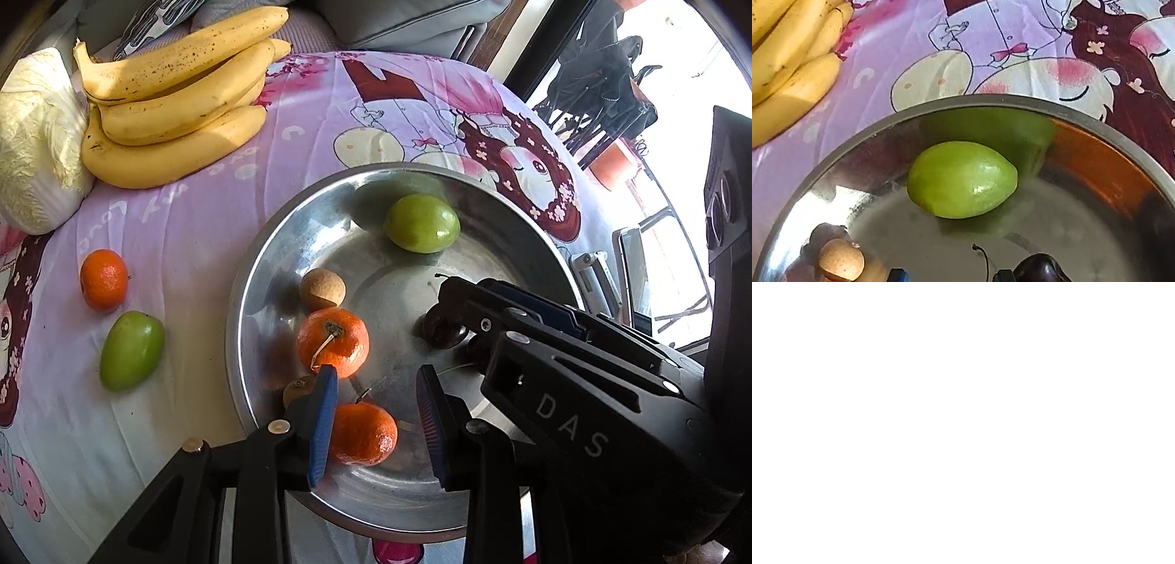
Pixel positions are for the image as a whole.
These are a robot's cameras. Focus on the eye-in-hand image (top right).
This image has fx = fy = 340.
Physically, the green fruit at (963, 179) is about 5.5 cm in length.
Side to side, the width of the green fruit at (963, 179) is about 3.8 cm.
